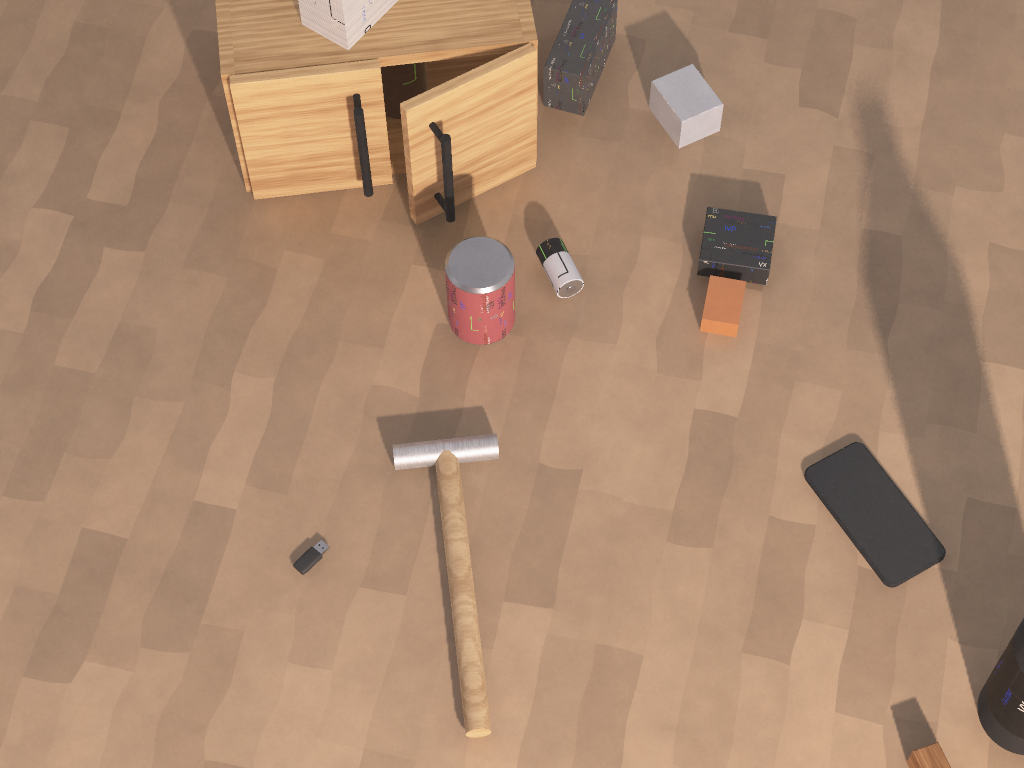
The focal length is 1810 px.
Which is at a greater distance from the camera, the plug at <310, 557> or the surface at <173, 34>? the surface at <173, 34>
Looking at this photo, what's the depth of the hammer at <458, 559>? 1.83 metres
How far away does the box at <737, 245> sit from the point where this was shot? 2.02 metres
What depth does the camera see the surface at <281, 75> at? 1.93 metres
